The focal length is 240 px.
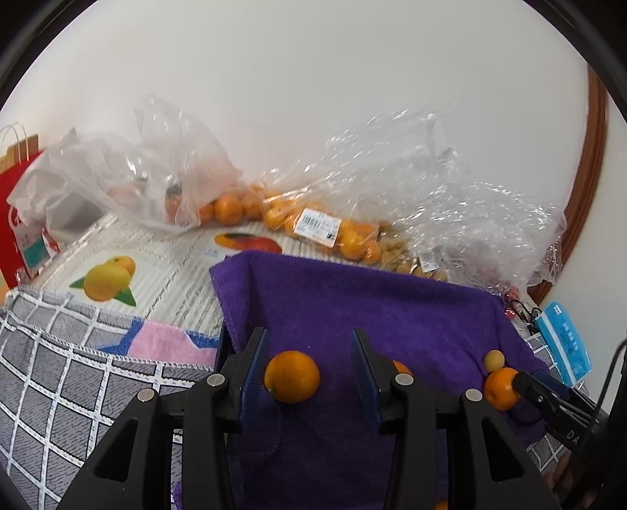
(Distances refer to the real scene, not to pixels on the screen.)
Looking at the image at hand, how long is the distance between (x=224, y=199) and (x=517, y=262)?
1.436 feet

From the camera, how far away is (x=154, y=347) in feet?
0.475

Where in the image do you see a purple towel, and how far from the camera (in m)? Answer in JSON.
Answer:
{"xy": [353, 306], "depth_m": 0.231}

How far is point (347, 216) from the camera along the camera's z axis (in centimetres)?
31.0

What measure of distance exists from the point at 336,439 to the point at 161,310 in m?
0.168

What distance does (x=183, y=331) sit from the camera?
16.6cm

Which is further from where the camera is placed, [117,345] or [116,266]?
[116,266]

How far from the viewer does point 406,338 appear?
0.216 meters

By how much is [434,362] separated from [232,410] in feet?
0.658

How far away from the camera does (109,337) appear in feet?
0.443

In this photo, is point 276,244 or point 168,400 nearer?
point 168,400

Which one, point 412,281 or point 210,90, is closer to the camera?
point 412,281

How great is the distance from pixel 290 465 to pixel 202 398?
0.090 meters

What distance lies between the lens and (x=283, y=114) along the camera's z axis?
12.09 inches

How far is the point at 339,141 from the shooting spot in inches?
10.90

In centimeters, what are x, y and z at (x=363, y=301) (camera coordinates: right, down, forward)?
(5.4, 2.8, 23.8)

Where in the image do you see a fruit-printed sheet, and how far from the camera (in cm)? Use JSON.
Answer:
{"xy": [157, 267], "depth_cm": 21.1}

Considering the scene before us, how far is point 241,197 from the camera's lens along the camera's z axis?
32.2 centimetres

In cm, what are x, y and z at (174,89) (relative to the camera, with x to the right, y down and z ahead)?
(-22.5, -30.4, 26.4)
